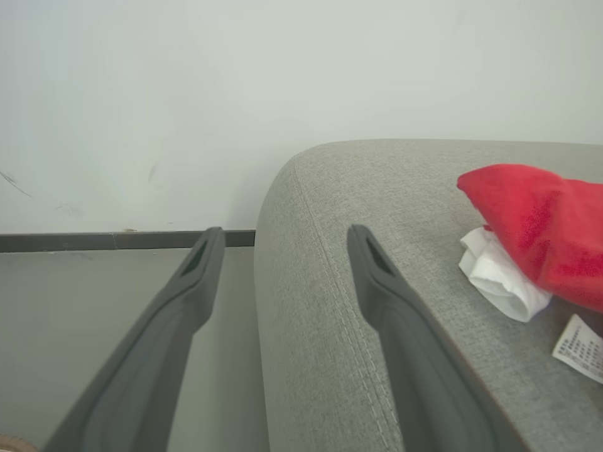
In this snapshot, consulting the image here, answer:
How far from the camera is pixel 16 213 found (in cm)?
60.0

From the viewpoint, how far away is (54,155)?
0.552 meters

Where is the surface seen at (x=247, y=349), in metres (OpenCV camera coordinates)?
(-0.099, 0.229, 0.550)

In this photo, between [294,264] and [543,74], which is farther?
[543,74]

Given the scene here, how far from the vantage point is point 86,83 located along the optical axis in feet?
1.633

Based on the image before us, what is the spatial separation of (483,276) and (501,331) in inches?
1.24

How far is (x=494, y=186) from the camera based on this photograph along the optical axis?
0.188m

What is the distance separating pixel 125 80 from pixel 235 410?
576 mm

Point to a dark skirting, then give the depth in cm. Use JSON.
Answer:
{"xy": [55, 240], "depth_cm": 64.9}

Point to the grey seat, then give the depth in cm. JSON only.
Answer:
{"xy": [369, 208], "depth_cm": 27.6}

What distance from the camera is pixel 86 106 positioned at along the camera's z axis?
1.696 ft

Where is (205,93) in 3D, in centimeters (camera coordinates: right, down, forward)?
(-16.8, -23.2, 54.4)

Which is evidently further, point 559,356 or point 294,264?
point 294,264

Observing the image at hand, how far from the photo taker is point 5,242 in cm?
62.5

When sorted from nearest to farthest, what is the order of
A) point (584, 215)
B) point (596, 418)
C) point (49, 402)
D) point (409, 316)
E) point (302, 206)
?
point (409, 316), point (596, 418), point (584, 215), point (302, 206), point (49, 402)

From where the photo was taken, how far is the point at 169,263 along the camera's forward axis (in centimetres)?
68.8

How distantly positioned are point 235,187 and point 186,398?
41.6 centimetres

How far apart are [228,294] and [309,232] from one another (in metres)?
0.420

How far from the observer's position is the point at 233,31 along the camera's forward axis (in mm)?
499
